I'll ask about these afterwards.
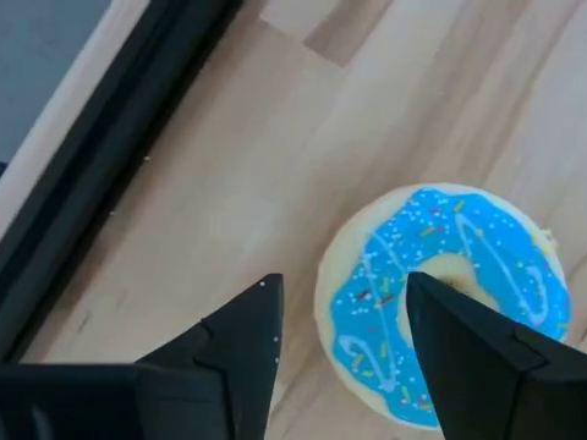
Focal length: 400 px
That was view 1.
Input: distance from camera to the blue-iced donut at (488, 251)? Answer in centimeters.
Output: ~11.5 cm
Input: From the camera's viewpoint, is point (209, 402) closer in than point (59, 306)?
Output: yes
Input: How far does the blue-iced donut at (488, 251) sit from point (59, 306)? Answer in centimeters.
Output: ~15.4 cm
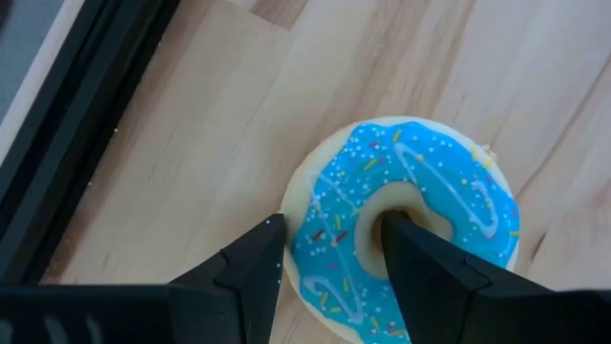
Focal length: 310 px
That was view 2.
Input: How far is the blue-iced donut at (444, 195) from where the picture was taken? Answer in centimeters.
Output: ~9.3 cm
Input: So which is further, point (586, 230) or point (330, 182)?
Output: point (586, 230)
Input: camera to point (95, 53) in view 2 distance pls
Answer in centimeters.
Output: ~11.6 cm
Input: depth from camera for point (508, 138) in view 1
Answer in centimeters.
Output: ~14.4 cm
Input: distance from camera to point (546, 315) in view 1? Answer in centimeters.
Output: ~11.2 cm
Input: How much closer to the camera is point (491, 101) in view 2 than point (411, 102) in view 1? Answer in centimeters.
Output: 2.3 cm
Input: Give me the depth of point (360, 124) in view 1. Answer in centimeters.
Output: ~14.7 cm
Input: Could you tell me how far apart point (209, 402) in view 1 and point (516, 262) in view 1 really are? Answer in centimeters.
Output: ~9.9 cm
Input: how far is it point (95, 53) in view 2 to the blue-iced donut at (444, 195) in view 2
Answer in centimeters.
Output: ~13.4 cm
